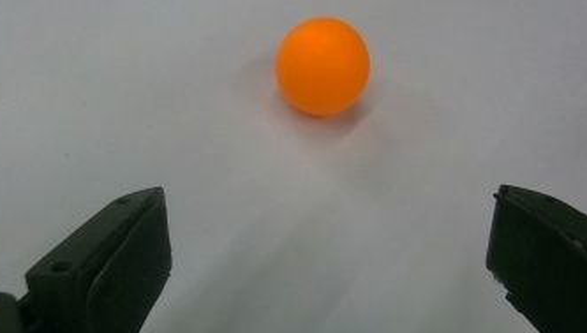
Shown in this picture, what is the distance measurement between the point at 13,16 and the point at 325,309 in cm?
19.7

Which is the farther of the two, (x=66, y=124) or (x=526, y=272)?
(x=66, y=124)

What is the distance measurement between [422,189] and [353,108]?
4.9 cm

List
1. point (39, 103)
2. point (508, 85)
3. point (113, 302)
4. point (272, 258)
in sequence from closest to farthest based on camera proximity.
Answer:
point (113, 302)
point (272, 258)
point (39, 103)
point (508, 85)

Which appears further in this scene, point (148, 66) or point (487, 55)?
point (487, 55)

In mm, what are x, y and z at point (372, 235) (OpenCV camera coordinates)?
(31, 27, 147)

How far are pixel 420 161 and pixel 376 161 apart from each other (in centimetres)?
2.0

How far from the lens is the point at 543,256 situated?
68 mm

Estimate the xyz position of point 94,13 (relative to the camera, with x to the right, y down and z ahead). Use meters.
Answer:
(-0.100, -0.077, 0.193)

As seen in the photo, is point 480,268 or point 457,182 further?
point 457,182

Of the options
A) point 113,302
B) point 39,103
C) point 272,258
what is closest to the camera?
point 113,302

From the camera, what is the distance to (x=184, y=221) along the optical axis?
140 mm

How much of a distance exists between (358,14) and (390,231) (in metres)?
0.133

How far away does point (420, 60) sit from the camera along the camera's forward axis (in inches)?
8.12

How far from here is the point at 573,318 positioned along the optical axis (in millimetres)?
61

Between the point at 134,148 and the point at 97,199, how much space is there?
2.5cm

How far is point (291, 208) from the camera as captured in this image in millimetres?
149

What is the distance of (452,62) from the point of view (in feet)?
0.687

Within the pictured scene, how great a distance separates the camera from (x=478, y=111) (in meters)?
0.192

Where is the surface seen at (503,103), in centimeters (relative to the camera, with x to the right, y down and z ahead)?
(10.8, -3.2, 19.8)

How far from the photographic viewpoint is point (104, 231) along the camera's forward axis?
64mm

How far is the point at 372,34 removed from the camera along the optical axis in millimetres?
213

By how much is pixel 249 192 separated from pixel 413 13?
15.5cm
